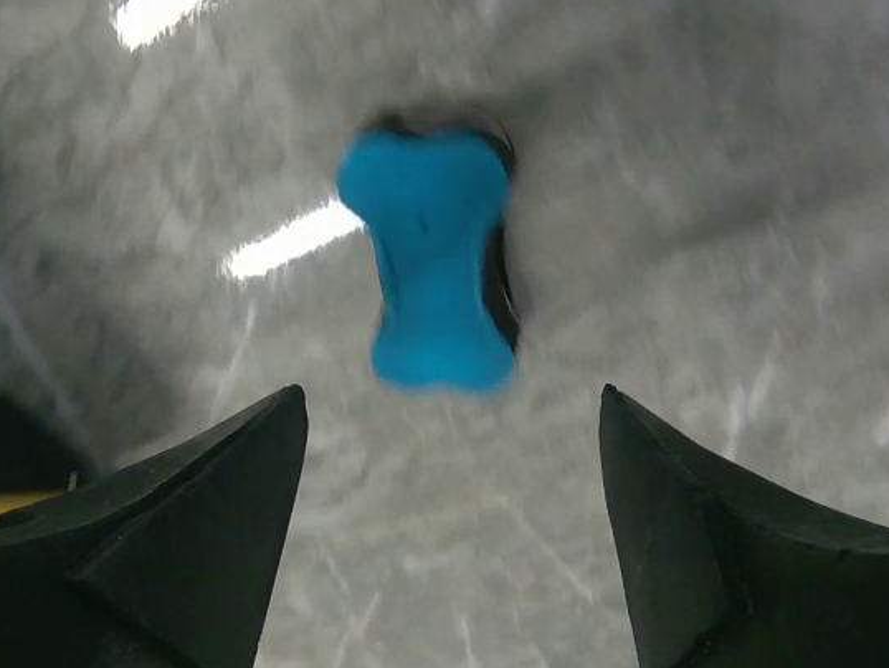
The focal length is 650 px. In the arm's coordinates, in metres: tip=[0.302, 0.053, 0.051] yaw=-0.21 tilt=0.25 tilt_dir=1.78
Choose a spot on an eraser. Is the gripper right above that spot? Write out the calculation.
Eraser: at (432, 270)
Spot straight below the gripper: (460, 351)
Gap right in the image ~ -0.007 m
Gap up in the image ~ 0.023 m
Image right, in the arm's axes = (cos(yaw), sin(yaw)) = (cos(-0.21), sin(-0.21)) = (0.978, -0.208)
Image up, in the arm's axes = (-sin(yaw), cos(yaw)) = (0.208, 0.978)
Move = gap right * image right + gap up * image up = -0.007 * (0.978, -0.208) + 0.023 * (0.208, 0.978) = (-0.002, 0.024) m
Target = tip + move = (0.302, 0.053) + (-0.002, 0.024) = (0.300, 0.077) m
Distance to move = sqrt((-0.002)**2 + 0.024**2) = 0.024 m
Lined up (within 0.02 m)? 0.024 >= 0.02, so no
